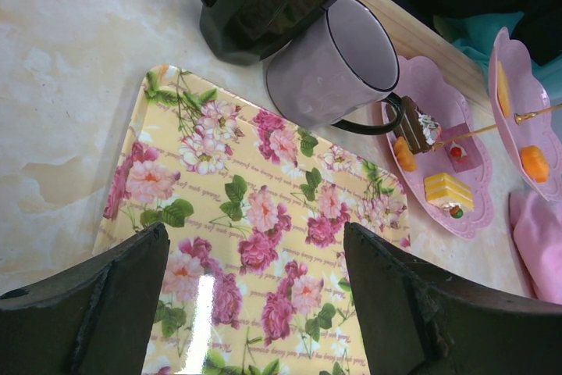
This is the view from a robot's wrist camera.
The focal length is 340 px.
In a horizontally flipped, selfie-style version of this photo, is the orange leaf-shaped snack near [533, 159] on the right or left? Left.
Scanning this image right to left, as in Arabic, would you reach the orange leaf-shaped snack before or after the centre? Before.
